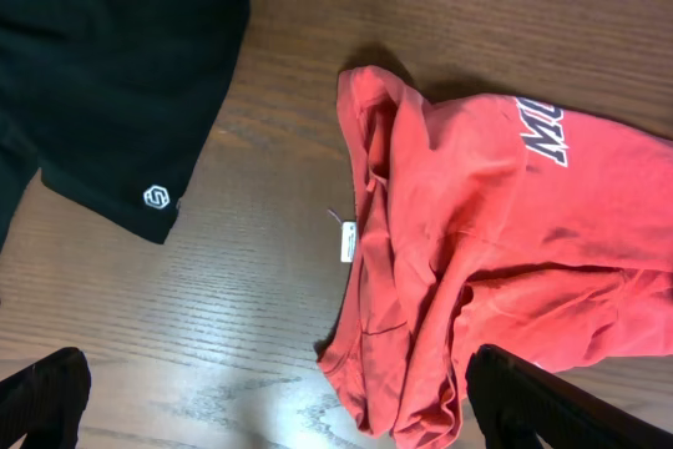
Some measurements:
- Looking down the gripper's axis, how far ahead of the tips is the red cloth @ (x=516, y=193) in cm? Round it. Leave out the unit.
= 21
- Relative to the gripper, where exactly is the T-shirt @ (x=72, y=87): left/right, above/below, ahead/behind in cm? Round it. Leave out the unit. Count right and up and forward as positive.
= (-15, +3, +23)
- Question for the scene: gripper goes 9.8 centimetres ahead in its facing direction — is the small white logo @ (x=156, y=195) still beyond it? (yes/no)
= Yes.
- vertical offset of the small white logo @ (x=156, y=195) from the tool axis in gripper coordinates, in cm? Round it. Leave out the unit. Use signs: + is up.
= -4
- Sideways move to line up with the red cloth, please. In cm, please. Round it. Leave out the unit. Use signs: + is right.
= +18
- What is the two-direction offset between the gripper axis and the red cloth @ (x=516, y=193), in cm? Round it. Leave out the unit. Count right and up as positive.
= (+18, -4)
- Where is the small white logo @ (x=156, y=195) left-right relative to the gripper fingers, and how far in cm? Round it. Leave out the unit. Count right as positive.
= -9
